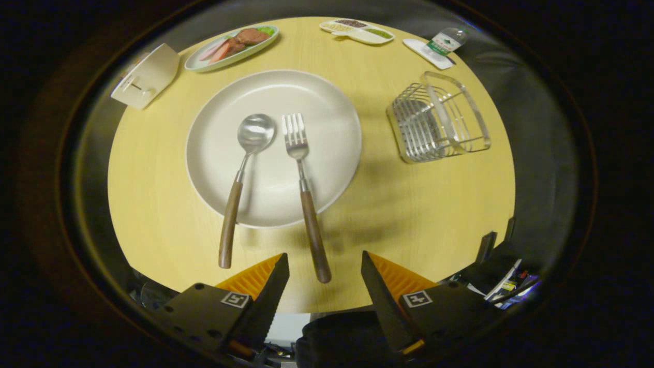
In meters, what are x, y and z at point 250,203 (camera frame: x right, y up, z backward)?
(-0.088, -0.025, -0.181)

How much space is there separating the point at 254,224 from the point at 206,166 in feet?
0.35

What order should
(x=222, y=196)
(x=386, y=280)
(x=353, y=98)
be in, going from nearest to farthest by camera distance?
(x=386, y=280)
(x=222, y=196)
(x=353, y=98)

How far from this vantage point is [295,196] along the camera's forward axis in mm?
186

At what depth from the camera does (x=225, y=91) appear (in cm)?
16.4

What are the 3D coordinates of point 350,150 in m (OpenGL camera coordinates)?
(0.025, 0.043, -0.182)

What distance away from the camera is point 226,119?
0.18 metres

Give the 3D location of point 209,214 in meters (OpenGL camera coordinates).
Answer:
(-0.157, -0.045, -0.185)

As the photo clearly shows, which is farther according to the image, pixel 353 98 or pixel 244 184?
pixel 353 98

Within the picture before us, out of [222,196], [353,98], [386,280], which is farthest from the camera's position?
[353,98]

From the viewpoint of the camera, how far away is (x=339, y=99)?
0.18 metres

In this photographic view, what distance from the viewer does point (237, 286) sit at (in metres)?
0.08

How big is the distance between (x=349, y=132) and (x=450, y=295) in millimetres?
194

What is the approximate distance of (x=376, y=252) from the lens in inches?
7.76

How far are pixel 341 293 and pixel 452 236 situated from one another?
0.20 meters

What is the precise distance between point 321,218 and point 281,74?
0.725ft

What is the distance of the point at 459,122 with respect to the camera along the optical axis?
0.23 m

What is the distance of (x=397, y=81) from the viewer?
0.22m

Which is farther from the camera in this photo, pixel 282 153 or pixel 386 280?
pixel 282 153

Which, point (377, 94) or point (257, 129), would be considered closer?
point (257, 129)

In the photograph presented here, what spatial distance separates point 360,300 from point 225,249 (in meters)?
0.20

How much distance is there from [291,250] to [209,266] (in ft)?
0.46

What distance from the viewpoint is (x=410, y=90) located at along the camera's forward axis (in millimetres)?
152
